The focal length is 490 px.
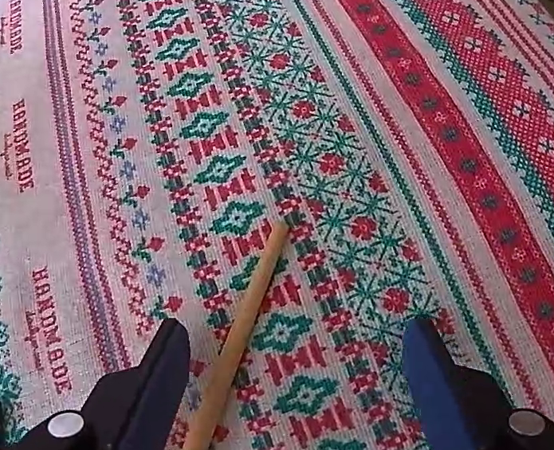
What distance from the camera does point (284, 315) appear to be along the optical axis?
12.9cm

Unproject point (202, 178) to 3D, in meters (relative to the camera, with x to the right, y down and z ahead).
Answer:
(-0.023, -0.014, 0.148)

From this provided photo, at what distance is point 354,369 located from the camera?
0.122 m

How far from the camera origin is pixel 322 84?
0.155 m

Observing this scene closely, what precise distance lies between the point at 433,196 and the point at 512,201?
0.94 inches

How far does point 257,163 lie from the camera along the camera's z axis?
0.479 ft

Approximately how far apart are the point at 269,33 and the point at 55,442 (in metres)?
0.145

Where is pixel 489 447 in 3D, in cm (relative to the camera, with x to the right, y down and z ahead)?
(3.5, 3.8, 7.1)

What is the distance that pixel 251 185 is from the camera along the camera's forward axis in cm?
14.4

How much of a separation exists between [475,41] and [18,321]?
178mm

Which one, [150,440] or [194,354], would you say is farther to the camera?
[194,354]

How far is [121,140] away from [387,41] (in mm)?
96

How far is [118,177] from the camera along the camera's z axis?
0.152m

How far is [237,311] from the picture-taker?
129 mm

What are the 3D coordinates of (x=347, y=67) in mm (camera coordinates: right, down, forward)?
(23, -52, 155)

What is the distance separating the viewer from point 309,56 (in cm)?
15.9

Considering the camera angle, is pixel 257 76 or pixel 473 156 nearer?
pixel 473 156

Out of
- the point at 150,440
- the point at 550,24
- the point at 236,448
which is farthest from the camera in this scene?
the point at 550,24

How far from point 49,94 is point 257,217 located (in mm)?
99

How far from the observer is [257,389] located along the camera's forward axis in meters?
0.123

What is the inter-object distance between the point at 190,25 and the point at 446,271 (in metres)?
0.125

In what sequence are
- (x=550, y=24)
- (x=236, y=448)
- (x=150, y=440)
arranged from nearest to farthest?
1. (x=150, y=440)
2. (x=236, y=448)
3. (x=550, y=24)

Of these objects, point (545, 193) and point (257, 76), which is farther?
point (257, 76)
